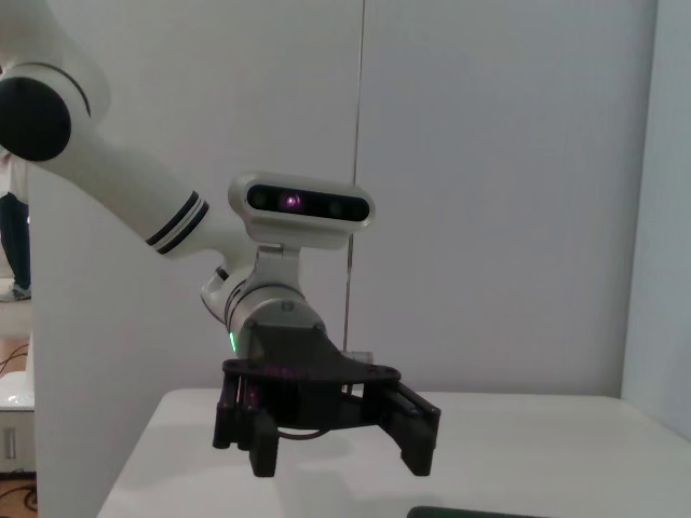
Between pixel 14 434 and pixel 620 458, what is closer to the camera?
pixel 620 458

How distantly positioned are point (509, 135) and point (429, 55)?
0.135 meters

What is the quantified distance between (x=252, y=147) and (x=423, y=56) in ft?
0.740

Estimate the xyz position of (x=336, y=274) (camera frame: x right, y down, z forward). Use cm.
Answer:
(-2.0, 1.7, 79.4)

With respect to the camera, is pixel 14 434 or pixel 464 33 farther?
pixel 14 434

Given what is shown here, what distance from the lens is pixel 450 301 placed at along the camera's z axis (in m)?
0.818

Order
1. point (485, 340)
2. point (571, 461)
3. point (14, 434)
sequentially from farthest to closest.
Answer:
point (14, 434) → point (485, 340) → point (571, 461)

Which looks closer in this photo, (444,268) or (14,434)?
(444,268)

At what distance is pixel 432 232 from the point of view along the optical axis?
0.800 m

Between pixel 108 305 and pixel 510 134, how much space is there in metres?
0.521

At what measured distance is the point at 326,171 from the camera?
772 mm

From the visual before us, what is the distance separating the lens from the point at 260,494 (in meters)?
0.558

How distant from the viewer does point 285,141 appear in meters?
0.762

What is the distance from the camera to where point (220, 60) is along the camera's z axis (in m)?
0.743

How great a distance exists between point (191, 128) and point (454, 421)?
0.448 metres

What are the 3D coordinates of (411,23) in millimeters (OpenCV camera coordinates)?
(68, -274, 757)

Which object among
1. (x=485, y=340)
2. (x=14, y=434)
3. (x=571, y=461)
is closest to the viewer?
(x=571, y=461)

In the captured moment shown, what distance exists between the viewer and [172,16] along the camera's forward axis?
733 mm

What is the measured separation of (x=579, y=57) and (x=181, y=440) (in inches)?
24.48

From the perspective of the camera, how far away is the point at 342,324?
2.642 feet

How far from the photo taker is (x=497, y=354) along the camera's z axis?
83.8 centimetres

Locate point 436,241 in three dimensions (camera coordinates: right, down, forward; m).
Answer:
(0.103, -0.024, 0.802)

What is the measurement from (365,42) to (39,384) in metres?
0.559
